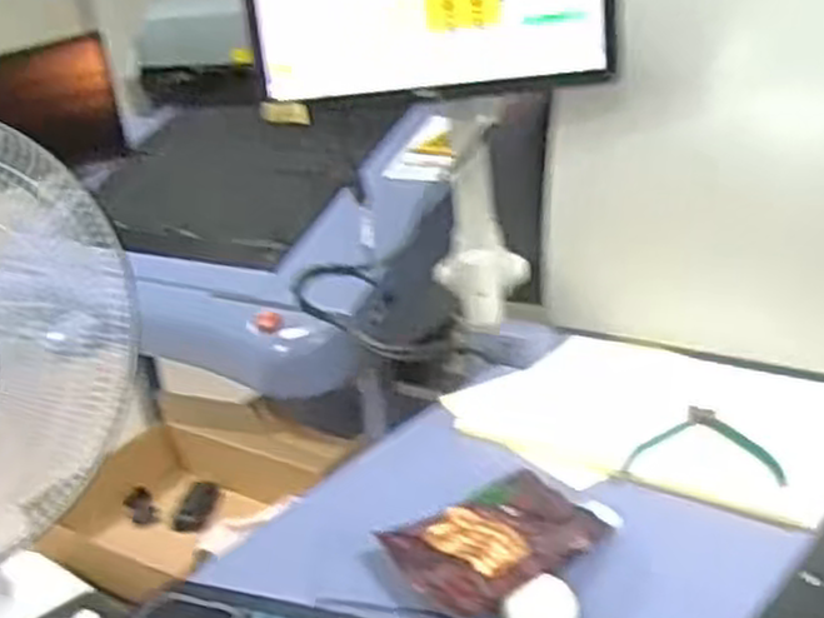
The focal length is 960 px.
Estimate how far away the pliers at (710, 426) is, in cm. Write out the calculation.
Edge pixels: (620, 469), (788, 481)
Physical size across the view: about 14.6 cm
Size in pixels = sqrt((788 - 620)^2 + (481 - 469)^2) = 168 px
Depth = focal length * physical size / size in pixels = 960 * 14.6 / 168 = 83.4 cm
